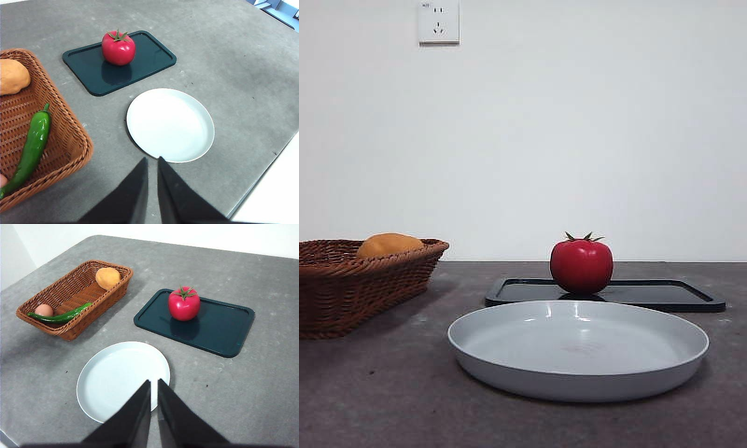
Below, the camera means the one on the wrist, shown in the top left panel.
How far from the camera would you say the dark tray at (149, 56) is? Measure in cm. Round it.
59 centimetres
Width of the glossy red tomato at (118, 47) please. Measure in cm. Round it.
8 centimetres
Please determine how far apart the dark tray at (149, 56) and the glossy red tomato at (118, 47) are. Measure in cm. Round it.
12 centimetres
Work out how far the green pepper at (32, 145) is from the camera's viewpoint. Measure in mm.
336 millimetres
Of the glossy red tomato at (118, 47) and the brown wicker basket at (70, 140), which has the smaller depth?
the brown wicker basket
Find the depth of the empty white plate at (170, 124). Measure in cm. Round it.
46 centimetres
